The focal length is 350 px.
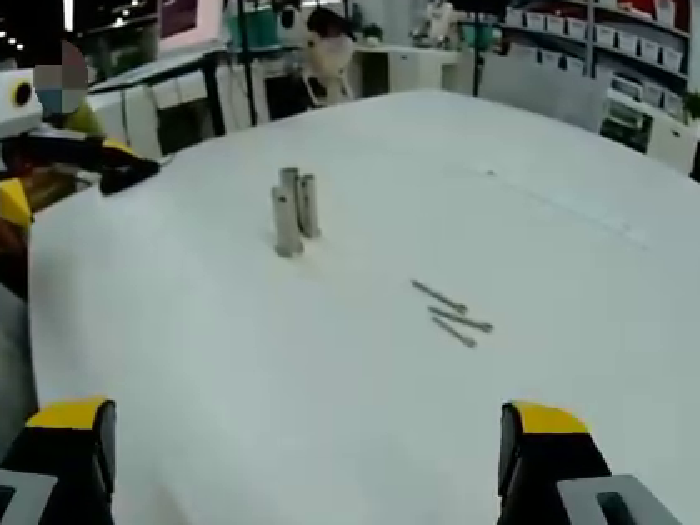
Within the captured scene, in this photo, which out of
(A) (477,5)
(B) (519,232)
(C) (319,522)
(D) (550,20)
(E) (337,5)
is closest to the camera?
(C) (319,522)

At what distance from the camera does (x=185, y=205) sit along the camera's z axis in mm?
410

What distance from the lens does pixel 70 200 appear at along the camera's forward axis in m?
0.447

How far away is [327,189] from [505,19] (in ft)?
17.192

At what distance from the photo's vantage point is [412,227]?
362 mm

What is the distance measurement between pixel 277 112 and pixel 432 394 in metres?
2.435

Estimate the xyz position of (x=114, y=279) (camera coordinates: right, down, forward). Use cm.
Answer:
(-22.9, 1.8, 29.0)

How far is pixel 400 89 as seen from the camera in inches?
128.19

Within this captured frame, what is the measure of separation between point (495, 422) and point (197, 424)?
180mm

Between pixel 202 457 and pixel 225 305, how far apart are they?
0.129m

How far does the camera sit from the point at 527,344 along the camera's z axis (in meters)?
0.235

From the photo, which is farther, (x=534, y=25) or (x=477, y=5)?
(x=534, y=25)

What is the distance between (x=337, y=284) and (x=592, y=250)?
0.289 meters

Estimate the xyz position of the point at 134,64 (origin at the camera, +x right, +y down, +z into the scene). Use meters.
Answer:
(-1.646, -1.586, 2.076)

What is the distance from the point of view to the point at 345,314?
26.3 cm

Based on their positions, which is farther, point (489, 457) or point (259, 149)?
point (259, 149)

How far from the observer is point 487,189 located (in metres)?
0.440

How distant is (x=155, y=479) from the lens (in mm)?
149

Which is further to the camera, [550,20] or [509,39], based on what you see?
[509,39]

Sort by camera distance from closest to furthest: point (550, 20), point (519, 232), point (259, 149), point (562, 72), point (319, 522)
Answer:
1. point (319, 522)
2. point (519, 232)
3. point (259, 149)
4. point (562, 72)
5. point (550, 20)

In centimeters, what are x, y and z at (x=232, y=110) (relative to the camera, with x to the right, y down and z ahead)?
(-71.1, -95.4, 197.3)

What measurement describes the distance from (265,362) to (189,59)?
683mm

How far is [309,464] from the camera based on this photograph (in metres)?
0.169
